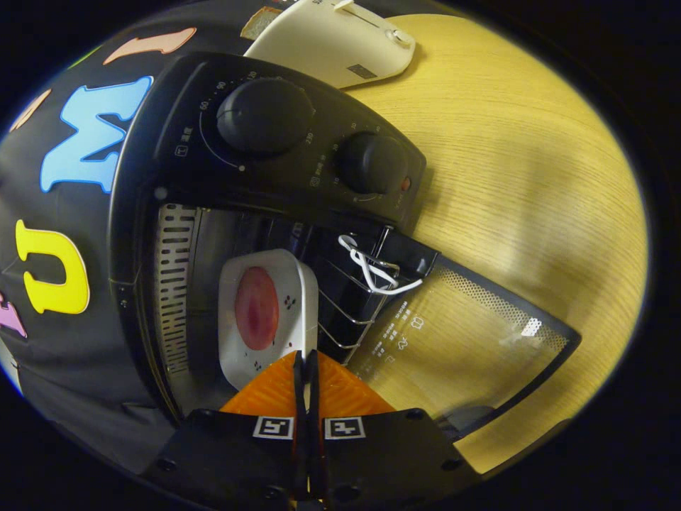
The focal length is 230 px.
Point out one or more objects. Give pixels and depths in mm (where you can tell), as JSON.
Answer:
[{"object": "light wooden table", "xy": [526, 184]}, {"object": "bread slice", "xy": [257, 23]}, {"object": "cream pop-up toaster", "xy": [334, 42]}, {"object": "wire rack", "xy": [350, 317]}, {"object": "white square plate", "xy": [295, 284]}, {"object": "black toaster oven", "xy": [277, 156], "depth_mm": 87}]

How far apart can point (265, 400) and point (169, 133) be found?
0.133 metres

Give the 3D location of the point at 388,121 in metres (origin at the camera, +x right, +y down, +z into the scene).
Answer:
(0.061, -0.179, 0.225)

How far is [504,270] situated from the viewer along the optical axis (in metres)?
0.136

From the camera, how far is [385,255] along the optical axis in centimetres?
15.8

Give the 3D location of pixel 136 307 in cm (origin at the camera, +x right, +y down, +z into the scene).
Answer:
(-9.3, 2.7, 7.4)

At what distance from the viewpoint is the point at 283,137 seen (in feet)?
0.247

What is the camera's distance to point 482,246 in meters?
0.151

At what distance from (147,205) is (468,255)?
0.197 m

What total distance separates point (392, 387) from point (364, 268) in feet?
0.480

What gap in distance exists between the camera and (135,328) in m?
0.076

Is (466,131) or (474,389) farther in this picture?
(466,131)

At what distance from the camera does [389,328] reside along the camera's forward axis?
198 millimetres

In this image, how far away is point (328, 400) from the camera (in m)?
0.084

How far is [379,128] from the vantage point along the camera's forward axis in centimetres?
11.4

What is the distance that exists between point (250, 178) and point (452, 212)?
155mm

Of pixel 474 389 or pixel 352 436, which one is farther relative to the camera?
pixel 474 389

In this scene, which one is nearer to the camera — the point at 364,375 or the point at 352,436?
the point at 352,436
